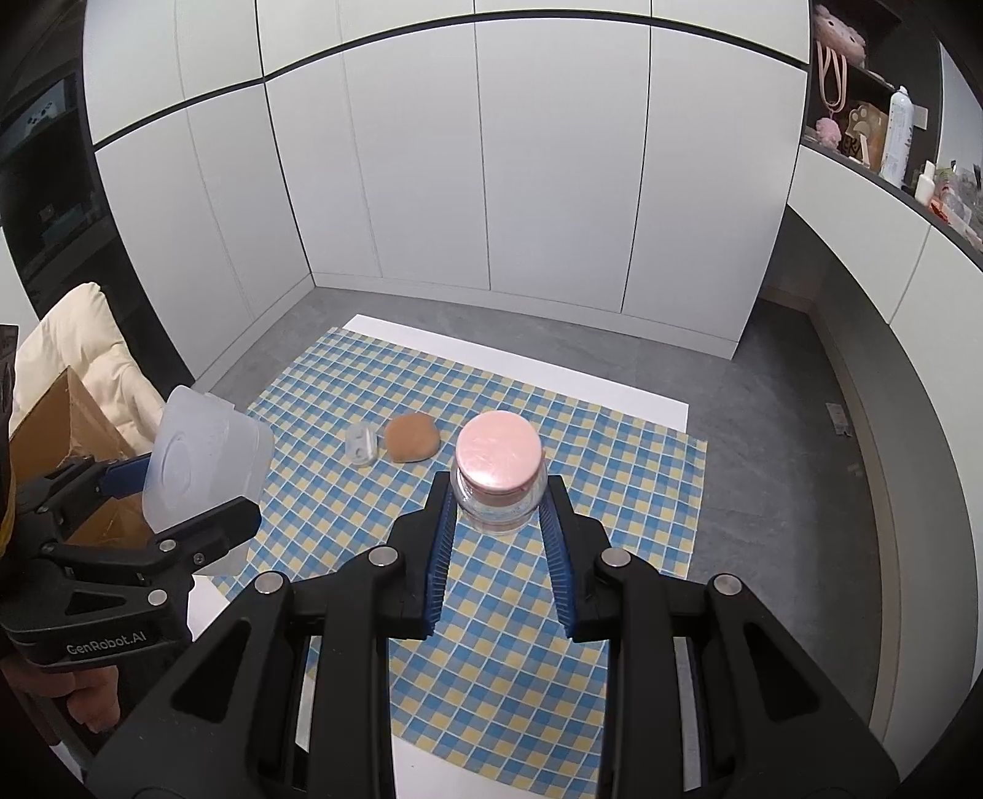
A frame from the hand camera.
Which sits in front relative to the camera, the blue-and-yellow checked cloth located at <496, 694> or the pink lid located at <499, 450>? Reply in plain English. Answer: The pink lid, it seems.
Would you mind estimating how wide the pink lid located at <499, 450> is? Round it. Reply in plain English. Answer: Close to 0.02 m.
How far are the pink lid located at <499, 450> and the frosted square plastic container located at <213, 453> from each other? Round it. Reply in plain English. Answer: Roughly 0.12 m.
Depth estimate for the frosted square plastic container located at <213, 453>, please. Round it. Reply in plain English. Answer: It's 0.12 m away.
